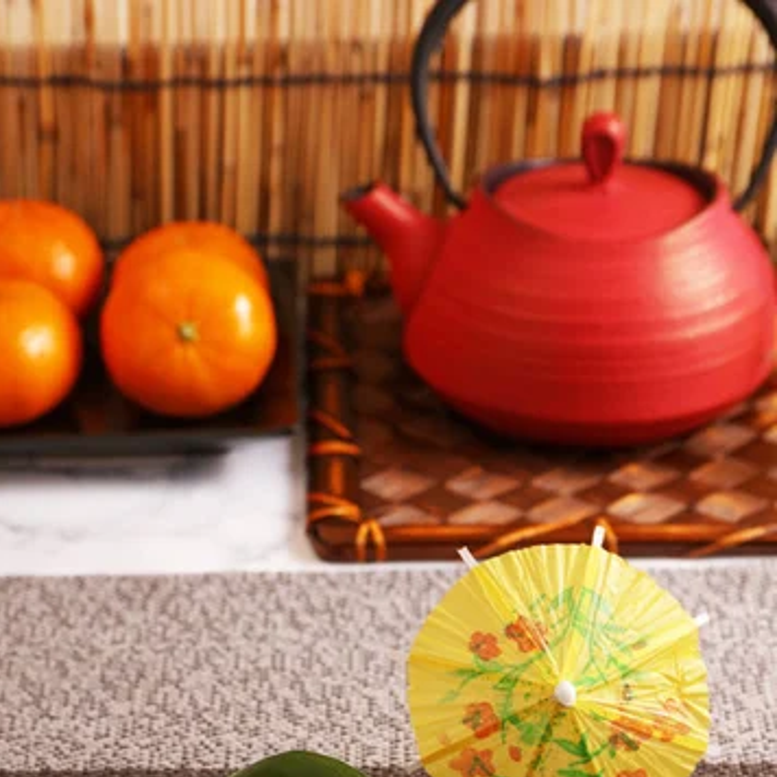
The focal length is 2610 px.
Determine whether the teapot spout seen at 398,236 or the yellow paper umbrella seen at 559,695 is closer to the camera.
the yellow paper umbrella
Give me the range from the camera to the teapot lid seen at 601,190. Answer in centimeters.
98.7 cm
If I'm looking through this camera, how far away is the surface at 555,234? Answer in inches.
38.2 in
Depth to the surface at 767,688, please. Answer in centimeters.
86.0 cm
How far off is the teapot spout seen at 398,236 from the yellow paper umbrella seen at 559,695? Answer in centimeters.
34.5 cm
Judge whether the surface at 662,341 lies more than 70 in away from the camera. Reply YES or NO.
NO
